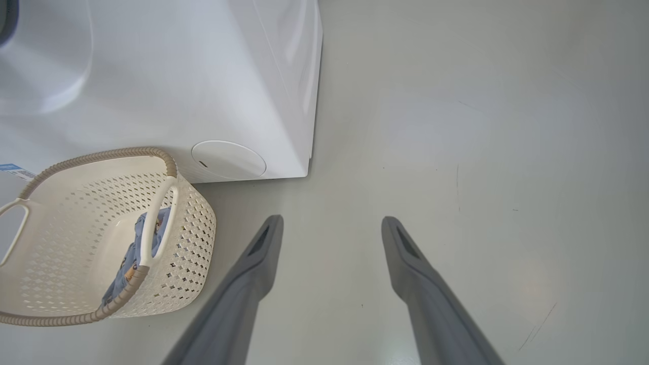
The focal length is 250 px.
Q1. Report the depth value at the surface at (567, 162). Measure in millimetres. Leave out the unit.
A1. 342

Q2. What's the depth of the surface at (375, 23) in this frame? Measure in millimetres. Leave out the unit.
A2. 582

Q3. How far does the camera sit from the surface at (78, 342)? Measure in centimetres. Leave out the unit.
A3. 37.0

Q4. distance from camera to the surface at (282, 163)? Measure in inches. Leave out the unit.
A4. 14.4

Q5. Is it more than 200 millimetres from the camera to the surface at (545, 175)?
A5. yes

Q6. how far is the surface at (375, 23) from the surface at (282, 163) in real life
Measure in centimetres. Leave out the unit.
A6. 45.1

